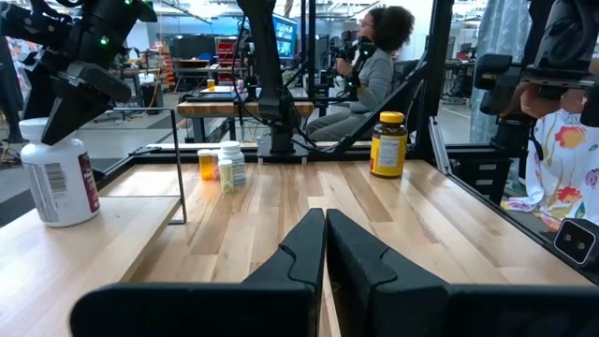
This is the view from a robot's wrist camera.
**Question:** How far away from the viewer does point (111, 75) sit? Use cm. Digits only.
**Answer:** 35.9

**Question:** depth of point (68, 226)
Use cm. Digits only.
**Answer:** 38.2

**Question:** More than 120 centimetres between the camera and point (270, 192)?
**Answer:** no

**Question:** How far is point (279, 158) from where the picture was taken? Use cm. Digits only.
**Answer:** 73.7

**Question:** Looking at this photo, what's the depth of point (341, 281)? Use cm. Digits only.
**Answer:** 8.1

